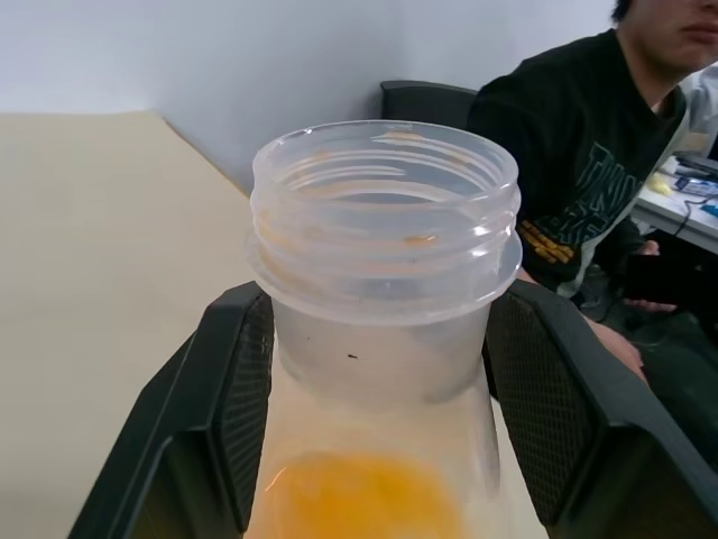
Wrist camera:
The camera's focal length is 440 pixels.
1. Is the point at (155, 384) at a shallower depth than the point at (339, 79)? Reply YES or NO.
YES
2. Tell me the distance from the viewpoint to the point at (597, 130). In cm, please. Tell me briefly.
Approximately 75.6 centimetres.
3. between the point at (255, 426) and the point at (611, 202) which is further from camera
Answer in a sentence.
The point at (611, 202) is further.
4. What's the distance from my viewpoint to the point at (629, 111) in cm? Answer in a sentence.
Its depth is about 77.0 centimetres.
5. Depth to the point at (318, 325), please. In cm, please. Answer in a sentence.
It's about 7.3 centimetres away.
